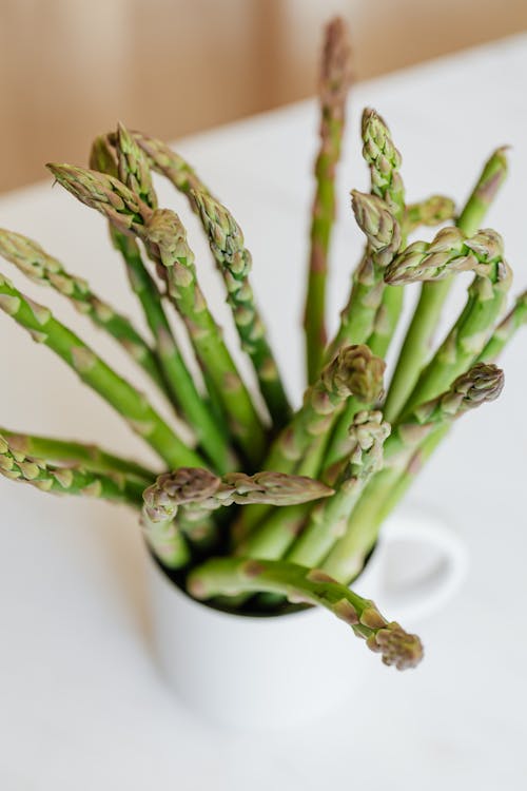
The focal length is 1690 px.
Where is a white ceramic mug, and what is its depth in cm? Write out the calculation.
Position in the image: (297, 639)
Opposite edges: (171, 687), (465, 563)
Span in pixels = √((465 - 171)² + (687 - 563)²) = 319 px
Real span ≈ 11.4 cm
Distance = focal length × real span / span in pixels = 1690 × 11.4 / 319 = 60.4 cm
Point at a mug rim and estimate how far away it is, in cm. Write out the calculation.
Position in the image: (251, 616)
Opposite edges: (150, 563), (354, 580)
Span in pixels = √((354 - 150)² + (580 - 563)²) = 205 px
Real span ≈ 7.1 cm
Distance = focal length × real span / span in pixels = 1690 × 7.1 / 205 = 58.5 cm
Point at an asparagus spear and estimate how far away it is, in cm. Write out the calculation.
Position in the image: (326, 186)
Opposite edges: (310, 382), (338, 18)
Span in pixels = √((338 - 310)² + (382 - 18)²) = 365 px
Real span ≈ 12.7 cm
Distance = focal length × real span / span in pixels = 1690 × 12.7 / 365 = 58.8 cm
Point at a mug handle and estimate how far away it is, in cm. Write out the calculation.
Position in the image: (418, 564)
Opposite edges: (410, 620), (426, 513)
Span in pixels = √((426 - 410)² + (620 - 513)²) = 108 px
Real span ≈ 4.1 cm
Distance = focal length × real span / span in pixels = 1690 × 4.1 / 108 = 64.2 cm
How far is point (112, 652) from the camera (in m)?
0.651
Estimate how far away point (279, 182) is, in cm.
81.5
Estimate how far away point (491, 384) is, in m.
0.498
